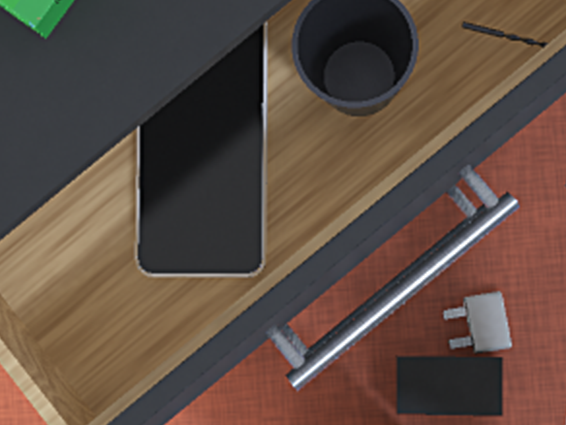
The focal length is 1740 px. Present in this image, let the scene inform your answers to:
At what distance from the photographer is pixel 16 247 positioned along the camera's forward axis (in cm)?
103.5

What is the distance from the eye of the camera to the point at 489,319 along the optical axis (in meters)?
1.296

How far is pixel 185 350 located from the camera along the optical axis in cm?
92.6

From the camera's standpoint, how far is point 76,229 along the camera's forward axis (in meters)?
1.034

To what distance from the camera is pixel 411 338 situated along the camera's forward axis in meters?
1.317

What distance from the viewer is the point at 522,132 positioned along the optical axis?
1325mm

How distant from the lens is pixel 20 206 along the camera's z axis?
89.6 centimetres

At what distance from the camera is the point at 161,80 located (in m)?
0.897

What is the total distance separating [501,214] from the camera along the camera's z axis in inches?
37.55
